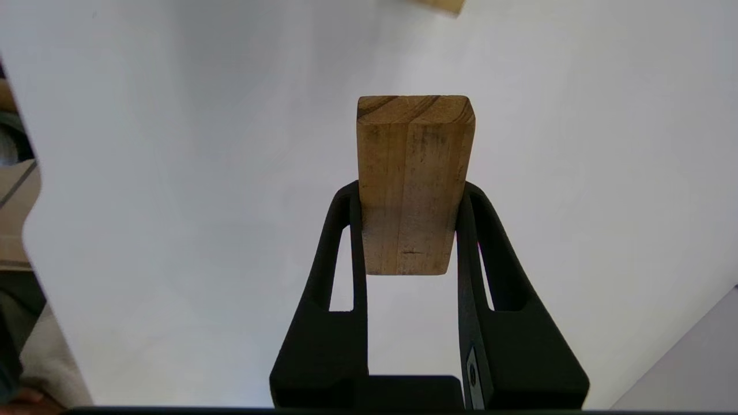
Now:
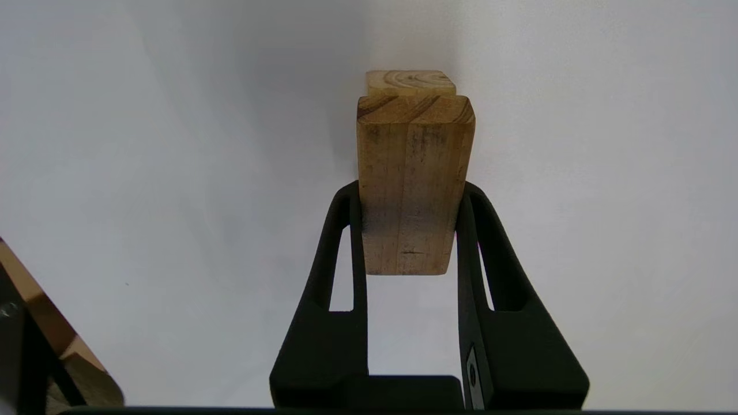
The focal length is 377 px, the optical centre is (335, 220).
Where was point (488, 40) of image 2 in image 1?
out of view
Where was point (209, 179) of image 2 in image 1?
out of view
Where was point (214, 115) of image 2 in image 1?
out of view
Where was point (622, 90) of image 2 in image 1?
out of view
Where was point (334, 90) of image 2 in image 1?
out of view
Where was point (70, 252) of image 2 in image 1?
out of view
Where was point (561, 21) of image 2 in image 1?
out of view
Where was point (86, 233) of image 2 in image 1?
out of view
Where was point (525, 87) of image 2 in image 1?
out of view
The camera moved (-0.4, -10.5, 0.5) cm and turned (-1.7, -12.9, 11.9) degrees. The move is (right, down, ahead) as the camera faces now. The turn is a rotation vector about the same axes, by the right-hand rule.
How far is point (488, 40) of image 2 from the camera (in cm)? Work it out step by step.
Match in image 1: out of view, so can't triangulate
Depth by eye ≈ 14.1 cm
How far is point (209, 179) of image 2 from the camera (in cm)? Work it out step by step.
Match in image 1: out of view, so can't triangulate
Depth by eye ≈ 18.8 cm
